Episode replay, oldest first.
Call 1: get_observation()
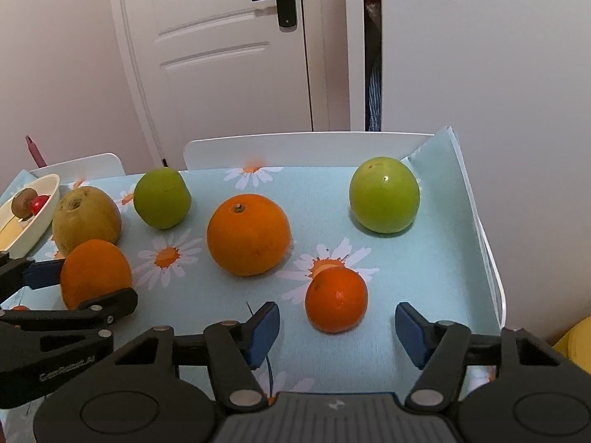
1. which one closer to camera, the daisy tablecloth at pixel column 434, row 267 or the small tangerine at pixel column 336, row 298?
Should be the small tangerine.
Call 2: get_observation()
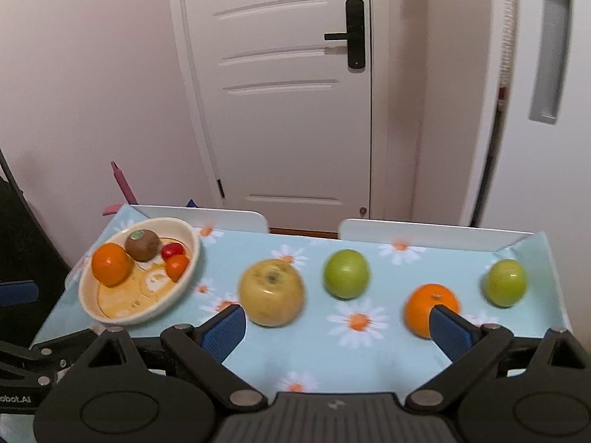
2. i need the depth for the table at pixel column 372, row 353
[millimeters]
Looks like 294 mm.
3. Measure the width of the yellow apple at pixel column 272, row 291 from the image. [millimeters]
69 mm wide.
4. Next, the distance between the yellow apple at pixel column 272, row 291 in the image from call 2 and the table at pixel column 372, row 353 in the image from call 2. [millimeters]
The distance is about 118 mm.
